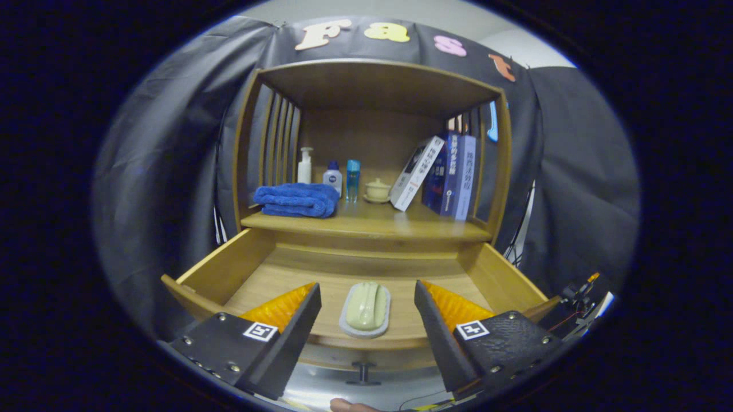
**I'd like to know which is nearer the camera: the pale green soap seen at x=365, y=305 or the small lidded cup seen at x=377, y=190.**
the pale green soap

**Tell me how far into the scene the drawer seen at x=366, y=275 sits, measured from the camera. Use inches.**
approximately 14.8 inches

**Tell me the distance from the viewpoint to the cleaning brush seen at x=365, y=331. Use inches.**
approximately 8.4 inches

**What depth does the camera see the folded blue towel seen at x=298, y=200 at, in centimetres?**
approximately 35.5 centimetres

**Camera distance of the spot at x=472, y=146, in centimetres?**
approximately 40.5 centimetres

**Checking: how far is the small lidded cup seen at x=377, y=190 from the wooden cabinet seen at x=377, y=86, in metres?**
approximately 0.345 metres

